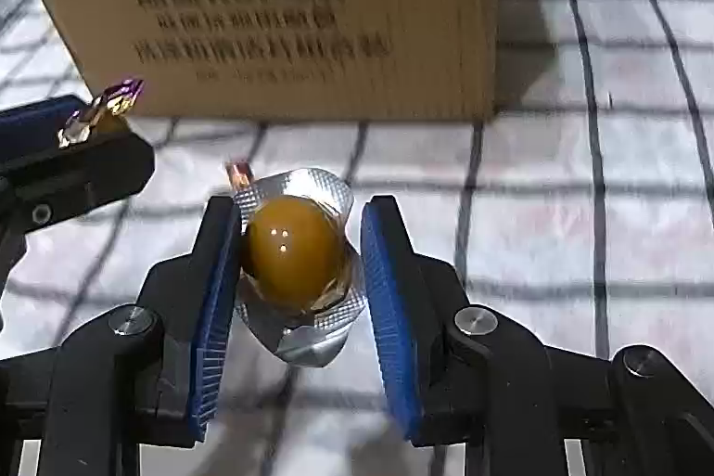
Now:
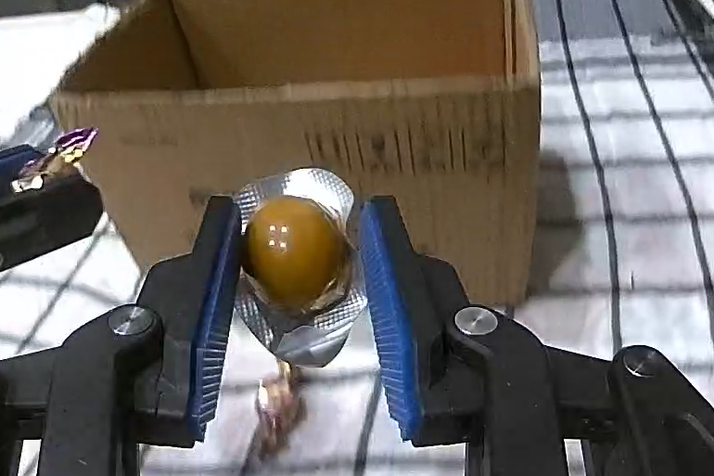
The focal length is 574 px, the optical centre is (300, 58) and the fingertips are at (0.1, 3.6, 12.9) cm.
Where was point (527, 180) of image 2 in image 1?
out of view
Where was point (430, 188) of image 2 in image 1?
out of view
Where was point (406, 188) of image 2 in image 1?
out of view
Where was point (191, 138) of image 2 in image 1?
out of view
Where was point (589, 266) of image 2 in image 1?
[563, 86]
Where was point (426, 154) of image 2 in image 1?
out of view
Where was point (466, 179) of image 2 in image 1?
out of view
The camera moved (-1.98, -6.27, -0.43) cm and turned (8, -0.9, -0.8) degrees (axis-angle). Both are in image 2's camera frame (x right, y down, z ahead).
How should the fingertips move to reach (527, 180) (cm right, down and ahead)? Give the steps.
Same point in image 1: out of view, so can't triangulate
Estimated depth ≈ 22.2 cm
Right of the camera ≈ 9.4 cm
Down from the camera ≈ 5.1 cm
Offset = (right, down, depth) - fingertips = (9.4, 5.1, 22.2) - (0.1, 3.6, 12.9) = (9.3, 1.5, 9.3) cm
Between the fingers? no
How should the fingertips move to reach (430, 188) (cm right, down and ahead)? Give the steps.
Same point in image 1: out of view, so can't triangulate
Estimated depth ≈ 23.3 cm
Right of the camera ≈ 5.5 cm
Down from the camera ≈ 5.5 cm
Offset = (right, down, depth) - fingertips = (5.5, 5.5, 23.3) - (0.1, 3.6, 12.9) = (5.4, 1.9, 10.4) cm
Between the fingers? no
